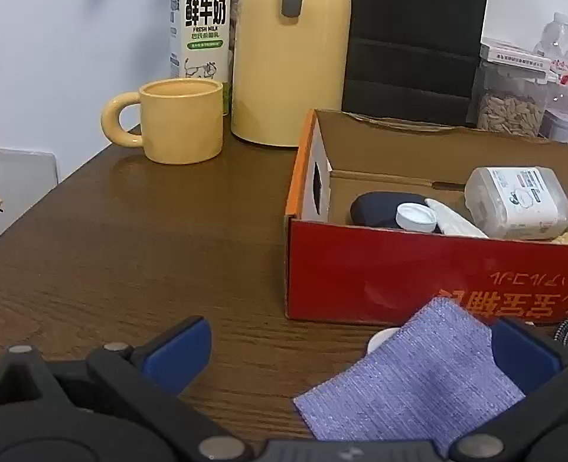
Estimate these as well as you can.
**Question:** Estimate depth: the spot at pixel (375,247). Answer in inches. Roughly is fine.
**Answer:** about 9 inches

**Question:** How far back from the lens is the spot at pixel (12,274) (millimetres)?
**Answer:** about 290 millimetres

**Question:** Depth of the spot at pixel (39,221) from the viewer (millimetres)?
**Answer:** about 358 millimetres

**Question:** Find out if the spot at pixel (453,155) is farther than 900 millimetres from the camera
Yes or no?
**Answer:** no

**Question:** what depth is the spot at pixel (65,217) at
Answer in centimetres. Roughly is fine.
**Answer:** about 37 centimetres

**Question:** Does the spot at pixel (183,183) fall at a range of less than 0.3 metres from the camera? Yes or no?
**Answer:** no

